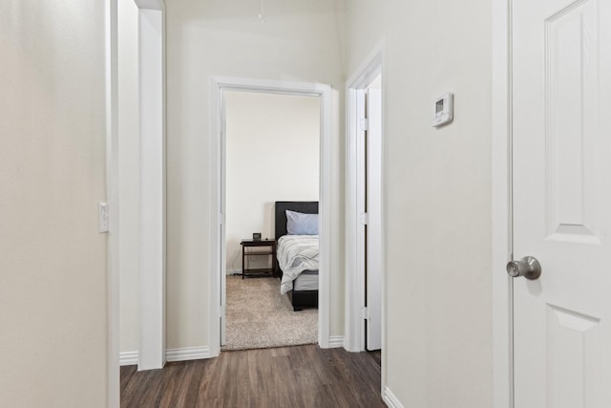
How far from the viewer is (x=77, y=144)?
117 centimetres

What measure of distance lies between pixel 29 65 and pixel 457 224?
57.7 inches

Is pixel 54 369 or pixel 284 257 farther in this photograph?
pixel 284 257

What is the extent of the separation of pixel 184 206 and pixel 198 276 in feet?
1.73

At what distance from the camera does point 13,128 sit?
84 centimetres

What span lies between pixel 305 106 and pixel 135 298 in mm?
4316

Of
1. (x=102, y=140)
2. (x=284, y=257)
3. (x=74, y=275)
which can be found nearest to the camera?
(x=74, y=275)

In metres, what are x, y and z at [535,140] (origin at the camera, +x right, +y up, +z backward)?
(0.66, 0.18, -0.96)

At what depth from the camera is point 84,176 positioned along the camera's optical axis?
121 centimetres

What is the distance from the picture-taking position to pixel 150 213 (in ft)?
7.57

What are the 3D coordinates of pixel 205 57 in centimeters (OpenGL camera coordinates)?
(-75, 110, -250)

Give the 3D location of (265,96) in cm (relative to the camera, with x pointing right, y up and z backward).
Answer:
(-66, 180, -557)

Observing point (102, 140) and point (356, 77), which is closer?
point (102, 140)

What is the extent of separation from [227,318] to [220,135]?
1837 millimetres

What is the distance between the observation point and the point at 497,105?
42.3 inches

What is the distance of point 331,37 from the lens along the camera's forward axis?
271cm

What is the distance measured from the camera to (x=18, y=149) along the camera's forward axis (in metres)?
0.86

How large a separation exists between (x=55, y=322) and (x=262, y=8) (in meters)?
2.51

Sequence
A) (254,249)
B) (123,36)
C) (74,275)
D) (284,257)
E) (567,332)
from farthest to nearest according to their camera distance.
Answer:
1. (254,249)
2. (284,257)
3. (123,36)
4. (74,275)
5. (567,332)

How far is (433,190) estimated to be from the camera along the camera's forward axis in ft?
4.77

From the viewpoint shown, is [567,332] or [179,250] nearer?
[567,332]

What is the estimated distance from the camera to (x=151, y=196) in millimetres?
2307

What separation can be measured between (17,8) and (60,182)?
480mm
